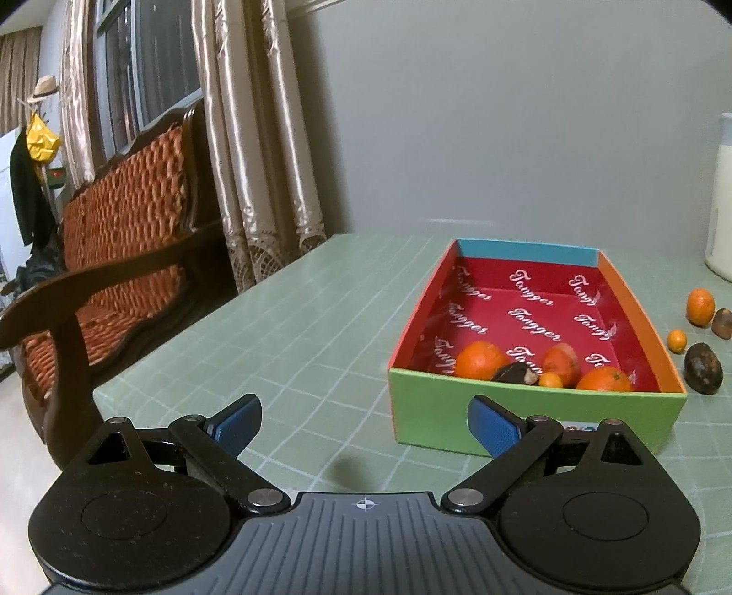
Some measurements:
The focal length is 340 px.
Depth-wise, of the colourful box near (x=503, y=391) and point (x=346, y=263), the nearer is the colourful box near (x=503, y=391).
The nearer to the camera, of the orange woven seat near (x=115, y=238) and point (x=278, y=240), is point (x=278, y=240).
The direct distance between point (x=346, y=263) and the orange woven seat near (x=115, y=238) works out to 97.5 centimetres.
